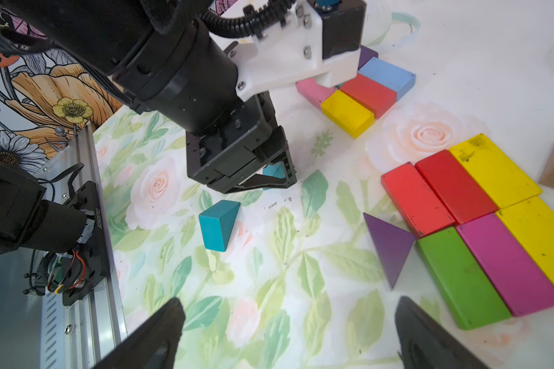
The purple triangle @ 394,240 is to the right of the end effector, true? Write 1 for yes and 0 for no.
1
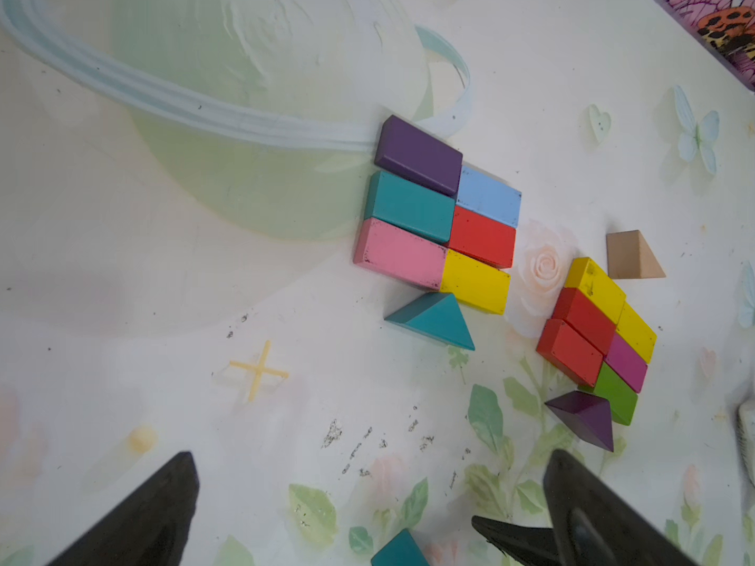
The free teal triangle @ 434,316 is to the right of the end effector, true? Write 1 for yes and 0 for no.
1
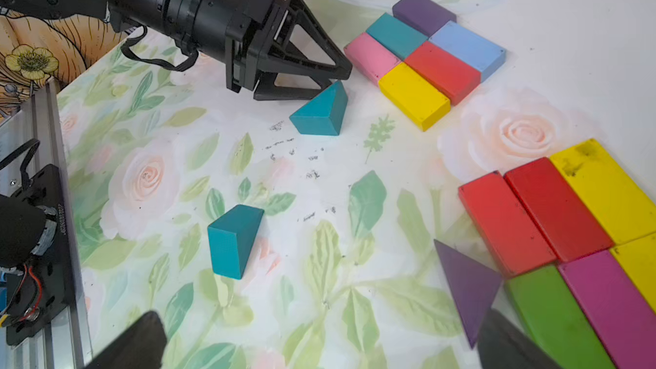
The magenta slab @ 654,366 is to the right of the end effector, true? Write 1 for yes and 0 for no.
1
